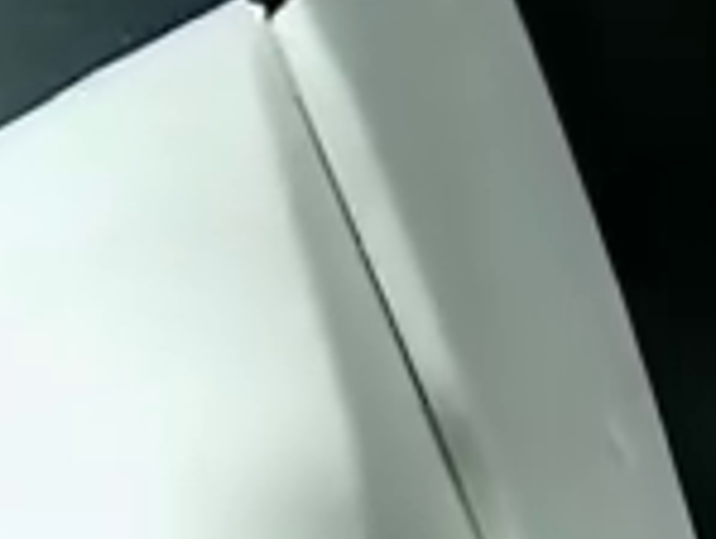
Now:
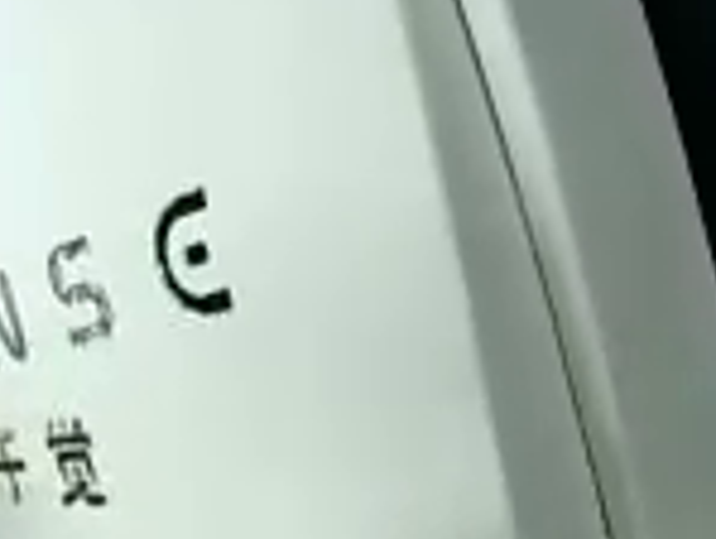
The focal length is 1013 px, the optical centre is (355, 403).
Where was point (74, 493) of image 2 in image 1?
out of view
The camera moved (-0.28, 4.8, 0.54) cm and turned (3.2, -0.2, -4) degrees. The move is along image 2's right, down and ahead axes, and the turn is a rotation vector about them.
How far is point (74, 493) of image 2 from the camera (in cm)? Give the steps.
In image 1: out of view, so can't triangulate
Depth by eye ≈ 15.7 cm
